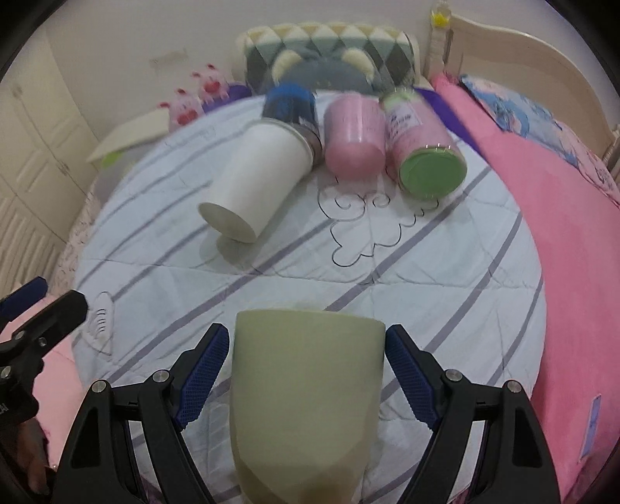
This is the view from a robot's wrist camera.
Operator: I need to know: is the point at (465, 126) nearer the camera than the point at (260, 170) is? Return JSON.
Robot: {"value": false}
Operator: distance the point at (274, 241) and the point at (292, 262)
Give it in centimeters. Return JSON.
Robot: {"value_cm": 2.5}
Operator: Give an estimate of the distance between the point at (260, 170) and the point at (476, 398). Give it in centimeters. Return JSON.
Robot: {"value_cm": 18.2}
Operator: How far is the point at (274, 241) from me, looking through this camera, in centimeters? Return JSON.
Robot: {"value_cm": 19.3}
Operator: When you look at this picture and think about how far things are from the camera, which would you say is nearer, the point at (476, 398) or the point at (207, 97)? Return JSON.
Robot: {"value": "point at (476, 398)"}
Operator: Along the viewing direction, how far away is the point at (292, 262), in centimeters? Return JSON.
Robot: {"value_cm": 18.4}
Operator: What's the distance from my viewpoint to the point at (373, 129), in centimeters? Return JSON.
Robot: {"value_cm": 18.1}
